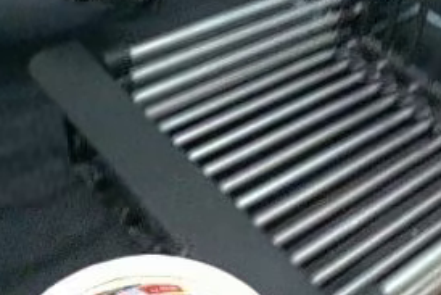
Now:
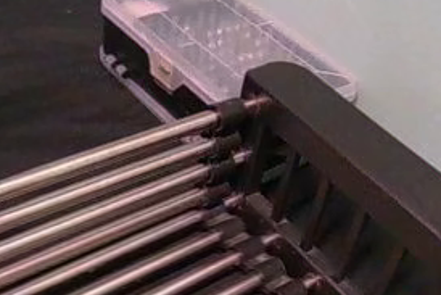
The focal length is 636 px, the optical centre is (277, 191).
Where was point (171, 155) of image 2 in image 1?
[318, 3]
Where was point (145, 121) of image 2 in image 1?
hidden
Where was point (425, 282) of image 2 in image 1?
out of view
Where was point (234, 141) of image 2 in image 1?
out of view
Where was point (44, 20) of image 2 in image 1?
out of view
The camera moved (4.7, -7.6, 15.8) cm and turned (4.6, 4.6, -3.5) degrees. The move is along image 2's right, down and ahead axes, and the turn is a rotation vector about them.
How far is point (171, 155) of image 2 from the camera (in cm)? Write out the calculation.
In image 1: (318, 3)
Lens distortion: small
Corrected for the turn = (318, 3) rotated by (-4.6, -4.6, 3.5) degrees = (276, 59)
Disparity in x = 276 - 171 = 105 px
Pixels from centre = 276 - 277 = -1 px
Depth = (focal length × move right - pixels from centre × move ahead) / disparity = (636 × 4.7 - (-1) × 15.8) / 105 = (2989.2 - (-15.8)) / 105 = 3005 / 105 = 28.6 cm
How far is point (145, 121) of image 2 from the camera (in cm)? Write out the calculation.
In image 1: hidden, so can't triangulate
Estimated depth ≈ 39.8 cm
